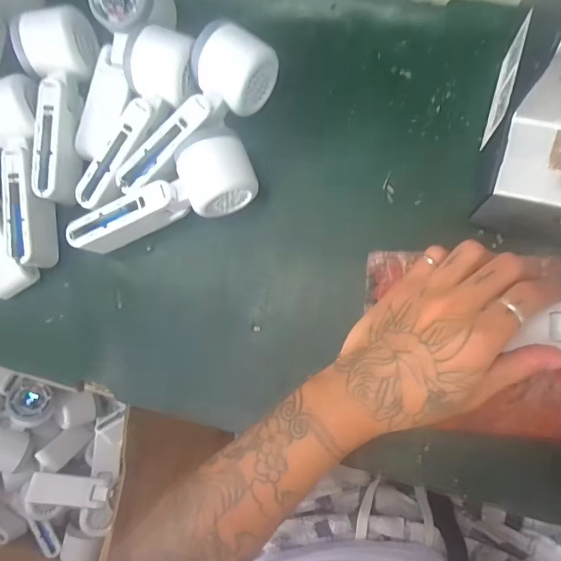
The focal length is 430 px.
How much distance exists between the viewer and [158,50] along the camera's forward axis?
36.3 cm

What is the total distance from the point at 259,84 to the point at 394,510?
0.468 meters

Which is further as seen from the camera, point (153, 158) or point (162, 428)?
point (162, 428)

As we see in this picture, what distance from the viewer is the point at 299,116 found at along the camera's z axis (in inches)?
15.43

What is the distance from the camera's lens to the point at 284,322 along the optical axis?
373mm

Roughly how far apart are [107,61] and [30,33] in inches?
2.43

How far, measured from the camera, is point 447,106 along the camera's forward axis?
377 millimetres

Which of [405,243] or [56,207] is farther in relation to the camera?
[56,207]

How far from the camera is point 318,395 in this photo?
0.290 meters

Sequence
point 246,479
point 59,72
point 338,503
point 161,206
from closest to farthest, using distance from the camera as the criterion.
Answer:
point 246,479
point 161,206
point 59,72
point 338,503

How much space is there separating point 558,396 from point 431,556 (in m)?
0.239

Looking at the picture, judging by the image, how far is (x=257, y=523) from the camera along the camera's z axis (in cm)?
28.5

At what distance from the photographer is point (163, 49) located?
14.32 inches

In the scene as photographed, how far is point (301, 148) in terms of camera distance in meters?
0.387

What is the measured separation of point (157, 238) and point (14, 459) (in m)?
0.485

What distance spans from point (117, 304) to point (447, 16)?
0.382m

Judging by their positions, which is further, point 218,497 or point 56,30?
point 56,30

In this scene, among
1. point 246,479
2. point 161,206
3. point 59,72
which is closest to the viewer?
point 246,479

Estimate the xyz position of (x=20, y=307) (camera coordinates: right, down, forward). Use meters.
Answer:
(-0.243, 0.026, 0.416)

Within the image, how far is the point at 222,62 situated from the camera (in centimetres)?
35.7

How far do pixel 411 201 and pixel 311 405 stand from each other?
0.641ft

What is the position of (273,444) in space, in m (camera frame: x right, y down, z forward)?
(-0.004, 0.112, 0.286)

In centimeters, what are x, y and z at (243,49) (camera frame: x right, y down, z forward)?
(-2.8, -17.9, 35.4)
